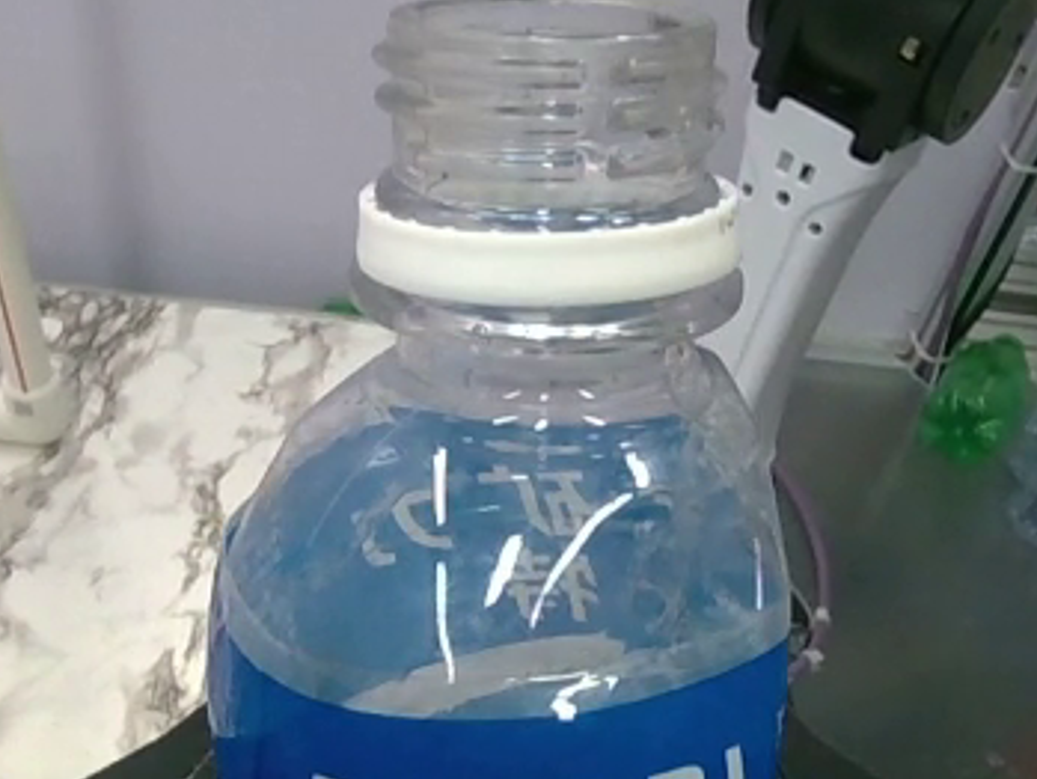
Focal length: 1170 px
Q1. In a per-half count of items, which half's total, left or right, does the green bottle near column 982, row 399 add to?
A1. right

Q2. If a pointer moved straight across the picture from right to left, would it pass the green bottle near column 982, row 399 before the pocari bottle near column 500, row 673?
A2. yes

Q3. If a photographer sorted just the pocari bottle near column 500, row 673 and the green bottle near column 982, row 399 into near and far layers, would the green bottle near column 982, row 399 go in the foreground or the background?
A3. the background

